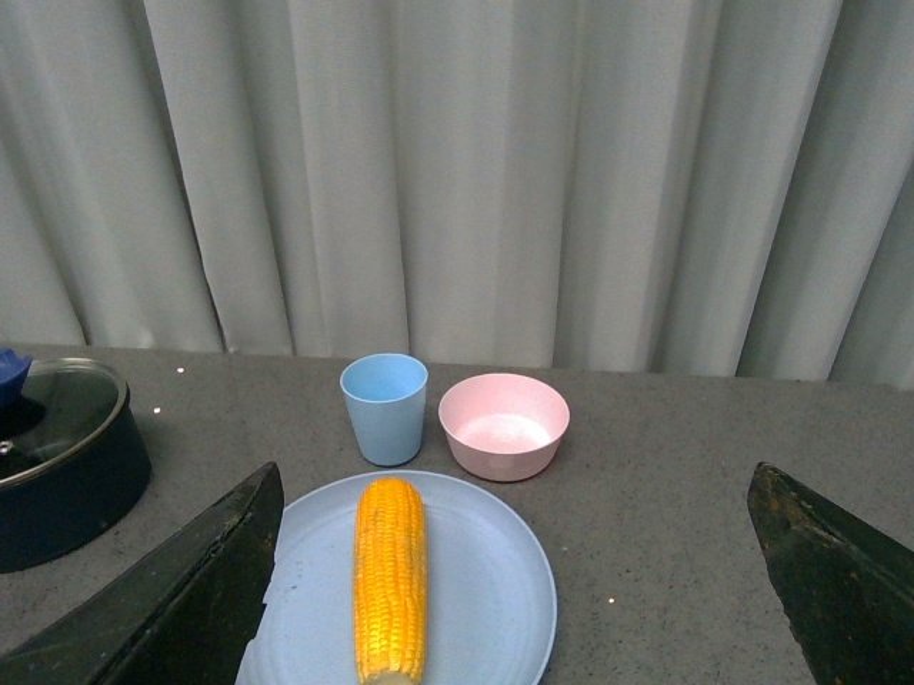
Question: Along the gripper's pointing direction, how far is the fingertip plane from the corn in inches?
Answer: About 6.7in.

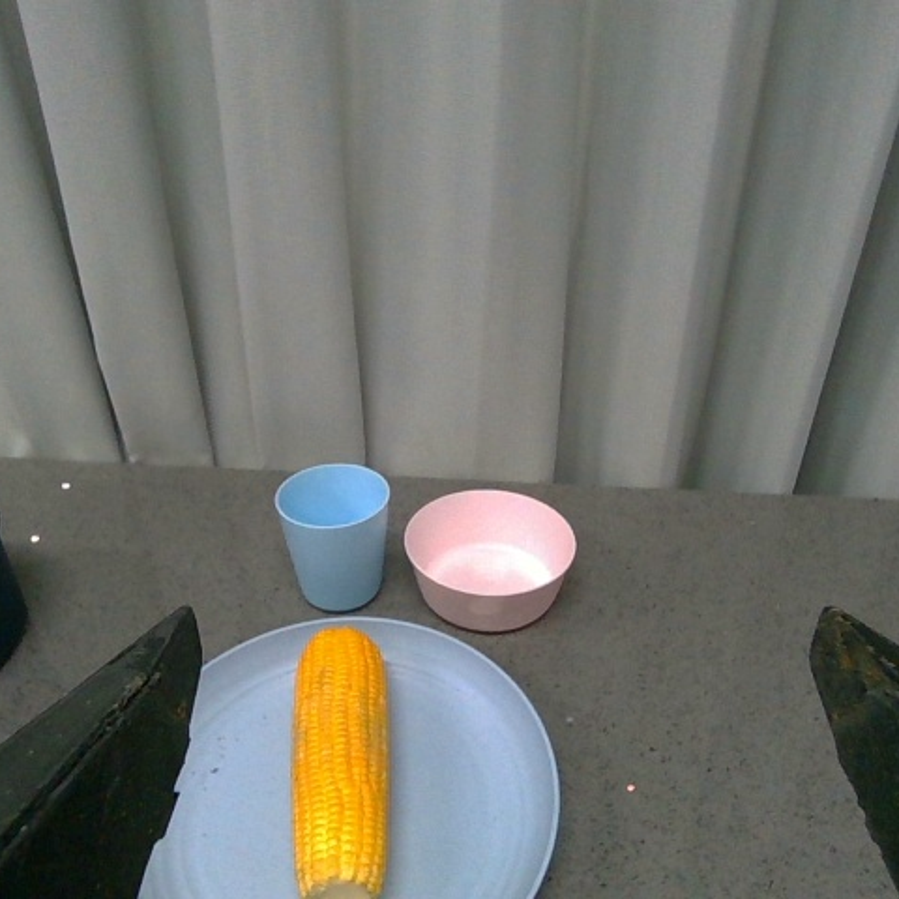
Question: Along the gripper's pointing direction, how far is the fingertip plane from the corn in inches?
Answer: About 6.7in.

